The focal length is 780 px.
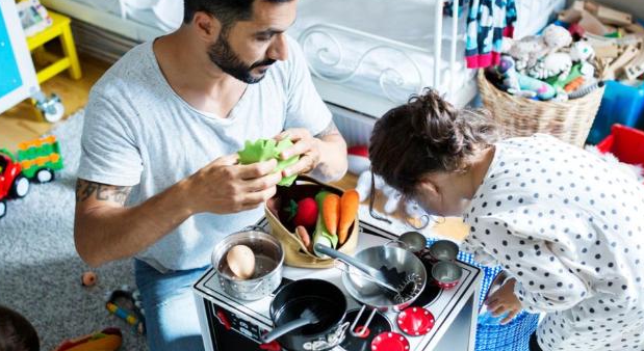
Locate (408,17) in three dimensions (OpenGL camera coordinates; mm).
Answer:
(266, 489, -2413)

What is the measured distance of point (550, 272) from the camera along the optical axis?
48.0 inches

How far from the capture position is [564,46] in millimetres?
2455

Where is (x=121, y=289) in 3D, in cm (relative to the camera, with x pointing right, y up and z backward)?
(-53, -30, -205)

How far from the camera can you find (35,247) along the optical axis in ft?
7.35

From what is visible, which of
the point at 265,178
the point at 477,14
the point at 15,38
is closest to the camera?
the point at 265,178

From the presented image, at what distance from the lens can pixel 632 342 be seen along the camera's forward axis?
4.72 feet

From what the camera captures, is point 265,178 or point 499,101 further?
point 499,101

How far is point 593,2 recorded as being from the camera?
2.71 meters

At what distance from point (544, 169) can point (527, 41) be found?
1.33m

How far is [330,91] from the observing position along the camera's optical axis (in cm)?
235

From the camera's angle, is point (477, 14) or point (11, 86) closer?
point (477, 14)

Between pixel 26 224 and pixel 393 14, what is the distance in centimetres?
129

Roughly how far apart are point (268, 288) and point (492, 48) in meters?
1.29

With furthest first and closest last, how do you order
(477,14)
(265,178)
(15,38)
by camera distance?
(15,38)
(477,14)
(265,178)

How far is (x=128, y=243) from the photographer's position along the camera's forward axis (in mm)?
1401

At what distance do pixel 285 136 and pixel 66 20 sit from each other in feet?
5.66

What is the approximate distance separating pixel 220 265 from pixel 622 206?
66cm

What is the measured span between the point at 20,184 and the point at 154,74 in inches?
43.0

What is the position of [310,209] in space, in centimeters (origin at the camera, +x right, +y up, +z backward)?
(-2, -6, -136)

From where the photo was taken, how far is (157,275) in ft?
5.66

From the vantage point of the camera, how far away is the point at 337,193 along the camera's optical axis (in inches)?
54.8

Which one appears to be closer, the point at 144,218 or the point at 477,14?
the point at 144,218
